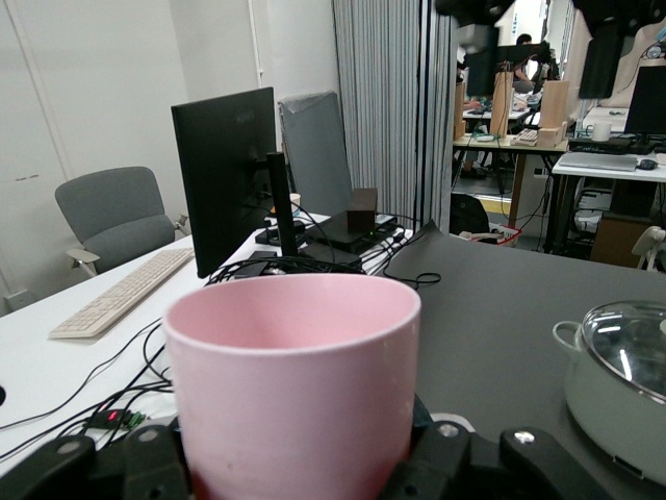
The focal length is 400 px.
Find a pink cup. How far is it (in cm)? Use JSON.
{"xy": [295, 367], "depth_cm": 8.0}
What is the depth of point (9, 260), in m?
1.902
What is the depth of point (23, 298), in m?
1.970
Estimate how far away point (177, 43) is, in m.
2.381
